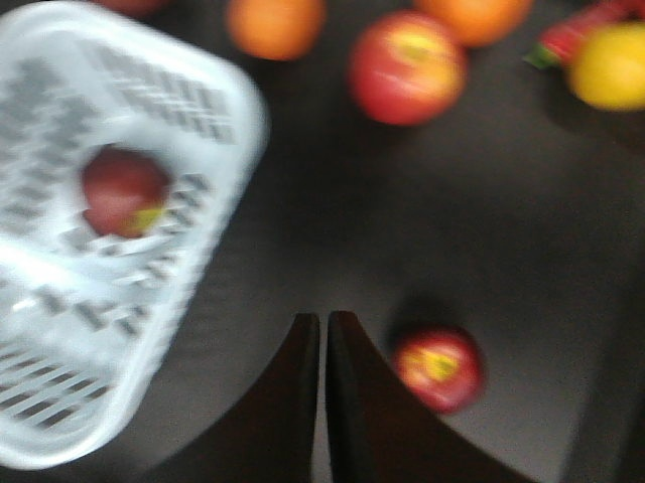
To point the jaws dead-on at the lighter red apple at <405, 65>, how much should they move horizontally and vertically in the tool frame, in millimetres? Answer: Right: 65 millimetres, up: 47 millimetres
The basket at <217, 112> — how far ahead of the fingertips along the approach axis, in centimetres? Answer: 27 centimetres
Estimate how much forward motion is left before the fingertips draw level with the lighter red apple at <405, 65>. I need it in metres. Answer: 0.29 metres
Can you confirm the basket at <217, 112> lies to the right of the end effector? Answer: No
